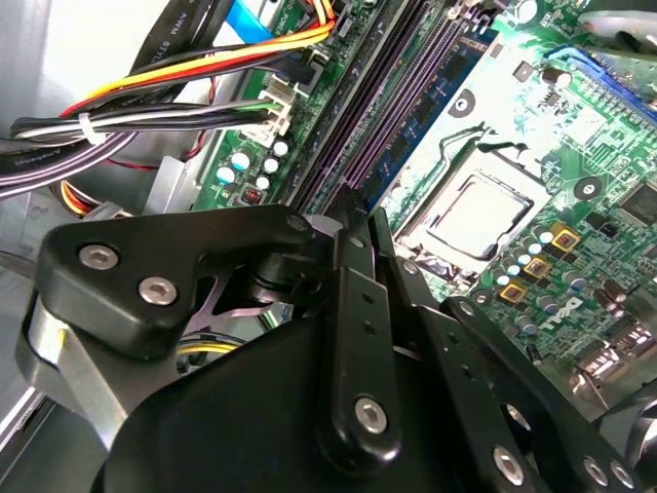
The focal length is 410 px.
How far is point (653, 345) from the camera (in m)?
0.22
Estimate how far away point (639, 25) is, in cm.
11.0
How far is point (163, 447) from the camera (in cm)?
5.2
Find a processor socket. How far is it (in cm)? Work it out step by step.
Location: (487, 197)
Endpoints: (439, 258), (516, 162)
Apparent span = sqrt((516 - 439)^2 + (258 - 162)^2) = 123 px
Actual span ≈ 5.6 cm
Distance = focal length * actual span / apparent span = 410 * 5.6 / 123 = 18.7 cm
